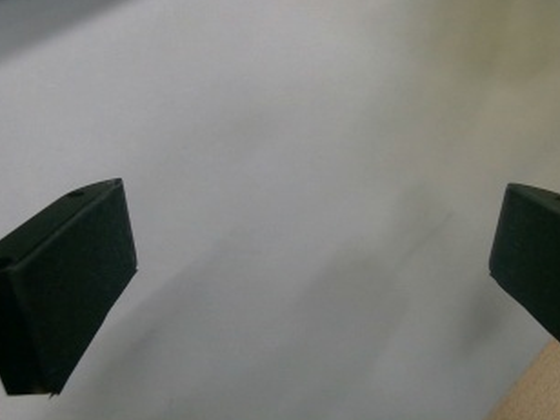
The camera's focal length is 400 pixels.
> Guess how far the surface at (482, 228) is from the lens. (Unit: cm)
It's about 13.2 centimeters away.
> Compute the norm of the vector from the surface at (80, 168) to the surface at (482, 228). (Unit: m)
It comes to 0.141 meters.
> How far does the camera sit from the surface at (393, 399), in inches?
4.3 inches from the camera.
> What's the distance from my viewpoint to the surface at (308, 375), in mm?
That's 111 millimeters.
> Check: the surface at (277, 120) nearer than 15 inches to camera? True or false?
True.
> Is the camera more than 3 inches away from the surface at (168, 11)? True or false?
True.
